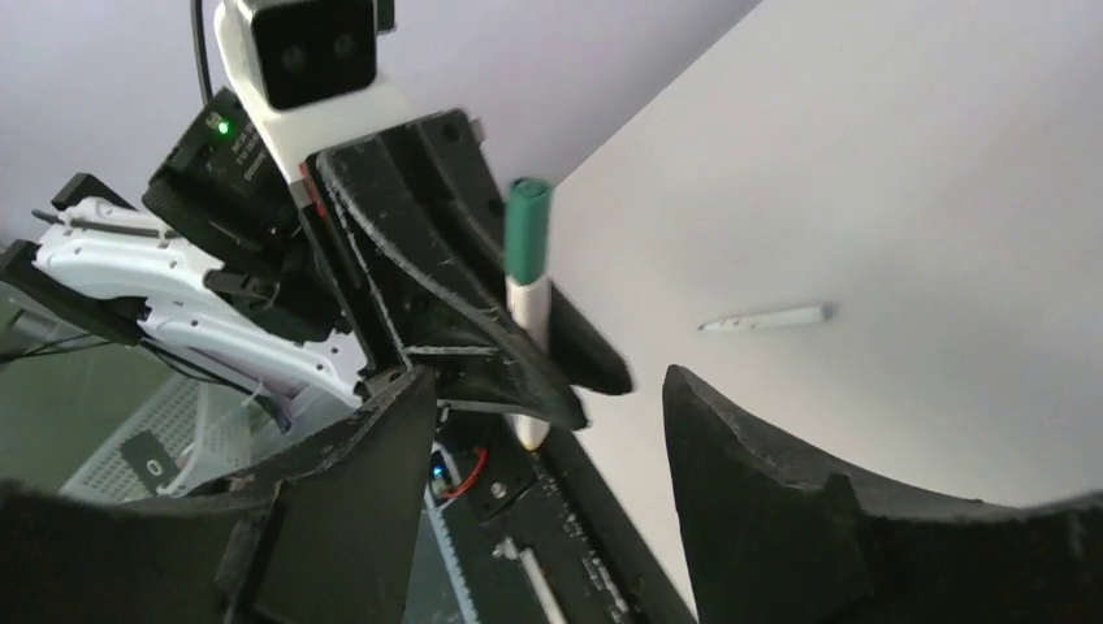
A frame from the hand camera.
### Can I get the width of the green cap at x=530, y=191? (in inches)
about 0.5 in

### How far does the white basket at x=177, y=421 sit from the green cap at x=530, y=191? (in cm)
about 84.9 cm

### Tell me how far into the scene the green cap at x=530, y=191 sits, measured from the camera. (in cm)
about 14.7 cm

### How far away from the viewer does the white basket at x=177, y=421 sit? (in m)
about 0.785 m

